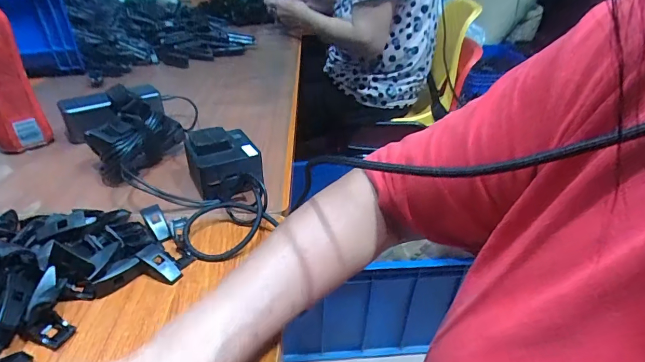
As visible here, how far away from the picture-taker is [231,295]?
246mm

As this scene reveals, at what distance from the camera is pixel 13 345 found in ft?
0.931

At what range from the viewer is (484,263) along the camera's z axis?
257 mm

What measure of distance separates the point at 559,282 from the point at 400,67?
935 mm

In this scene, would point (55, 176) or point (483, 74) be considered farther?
point (483, 74)

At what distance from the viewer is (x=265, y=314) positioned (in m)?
0.238

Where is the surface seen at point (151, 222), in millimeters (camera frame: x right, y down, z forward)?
(-169, 41, 383)

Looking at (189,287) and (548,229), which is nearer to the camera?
(548,229)

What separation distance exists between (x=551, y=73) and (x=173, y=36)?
918 mm

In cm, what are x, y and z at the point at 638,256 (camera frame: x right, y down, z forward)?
(13.4, 3.2, 16.5)

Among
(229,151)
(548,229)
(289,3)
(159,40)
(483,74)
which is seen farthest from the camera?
(483,74)

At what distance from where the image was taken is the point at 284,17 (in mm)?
1144

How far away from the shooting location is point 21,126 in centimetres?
51.3

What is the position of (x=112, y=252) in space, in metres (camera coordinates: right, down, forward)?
(-0.183, 0.062, 0.339)

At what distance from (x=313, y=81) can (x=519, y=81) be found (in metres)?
0.950

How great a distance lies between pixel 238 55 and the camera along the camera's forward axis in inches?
37.89

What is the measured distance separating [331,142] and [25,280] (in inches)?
35.44

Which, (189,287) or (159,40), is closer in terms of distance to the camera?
(189,287)

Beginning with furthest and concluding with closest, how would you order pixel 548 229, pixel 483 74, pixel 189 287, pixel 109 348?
pixel 483 74 > pixel 189 287 > pixel 109 348 > pixel 548 229

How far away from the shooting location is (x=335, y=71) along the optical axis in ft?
3.692

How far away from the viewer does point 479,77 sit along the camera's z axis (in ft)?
7.227

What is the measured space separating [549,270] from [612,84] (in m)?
0.096

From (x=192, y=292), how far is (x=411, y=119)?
91.3 cm
